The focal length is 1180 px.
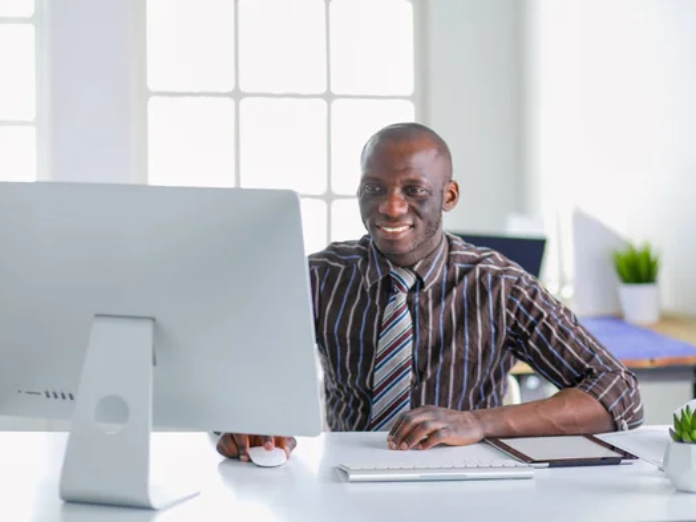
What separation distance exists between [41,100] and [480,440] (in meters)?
3.38

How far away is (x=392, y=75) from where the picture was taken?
17.0 feet

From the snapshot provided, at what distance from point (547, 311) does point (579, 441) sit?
36 cm

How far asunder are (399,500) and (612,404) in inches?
26.7

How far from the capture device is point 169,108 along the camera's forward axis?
198 inches

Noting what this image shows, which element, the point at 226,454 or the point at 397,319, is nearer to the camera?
the point at 226,454

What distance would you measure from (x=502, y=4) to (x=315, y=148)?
3.34 ft

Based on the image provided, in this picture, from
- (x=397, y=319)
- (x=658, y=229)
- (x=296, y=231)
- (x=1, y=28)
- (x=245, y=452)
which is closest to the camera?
(x=296, y=231)

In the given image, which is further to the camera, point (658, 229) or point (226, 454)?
point (658, 229)

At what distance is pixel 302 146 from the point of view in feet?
16.8

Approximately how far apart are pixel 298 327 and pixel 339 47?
3669 millimetres

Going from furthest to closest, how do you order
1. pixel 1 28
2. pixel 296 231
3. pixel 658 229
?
pixel 1 28 → pixel 658 229 → pixel 296 231

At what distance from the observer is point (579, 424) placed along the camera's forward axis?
7.10 feet

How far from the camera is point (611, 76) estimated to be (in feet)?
14.4

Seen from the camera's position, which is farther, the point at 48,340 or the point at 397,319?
the point at 397,319

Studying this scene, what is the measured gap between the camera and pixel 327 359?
2429 mm

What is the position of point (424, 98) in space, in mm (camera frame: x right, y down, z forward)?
(334, -708, 5154)

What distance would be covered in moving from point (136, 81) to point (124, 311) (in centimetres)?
344

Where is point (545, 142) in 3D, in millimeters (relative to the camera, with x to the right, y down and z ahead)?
(820, -492, 4916)

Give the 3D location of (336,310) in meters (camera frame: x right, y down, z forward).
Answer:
(-0.02, 0.10, 2.39)

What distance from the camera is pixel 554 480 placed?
180 centimetres

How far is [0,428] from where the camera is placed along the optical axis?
4717 millimetres

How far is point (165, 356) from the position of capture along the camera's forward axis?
167 centimetres
